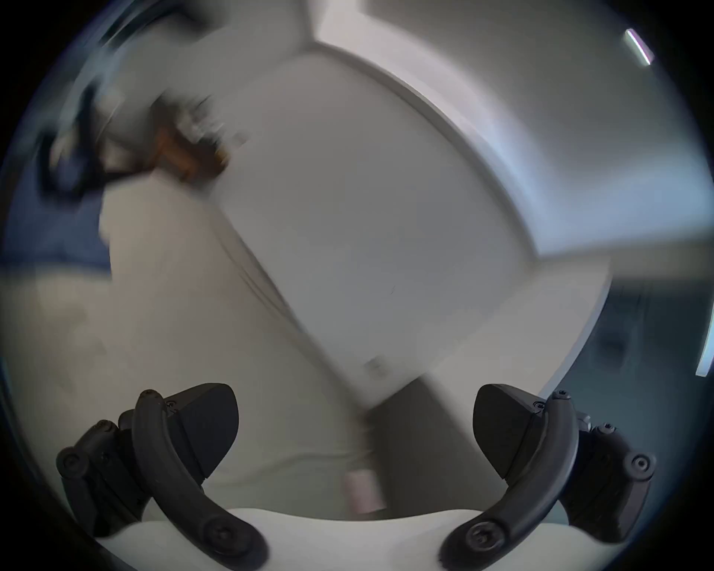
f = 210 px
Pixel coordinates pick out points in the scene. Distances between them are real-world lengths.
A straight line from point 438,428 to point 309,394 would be 0.68 m long.
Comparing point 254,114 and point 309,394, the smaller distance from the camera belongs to point 309,394.
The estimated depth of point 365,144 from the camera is 1.39 m.
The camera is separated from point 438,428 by 0.88 m.
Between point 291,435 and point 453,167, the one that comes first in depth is point 291,435.
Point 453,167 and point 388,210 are 0.70 m apart.
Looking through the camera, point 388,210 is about 1.42 m away.
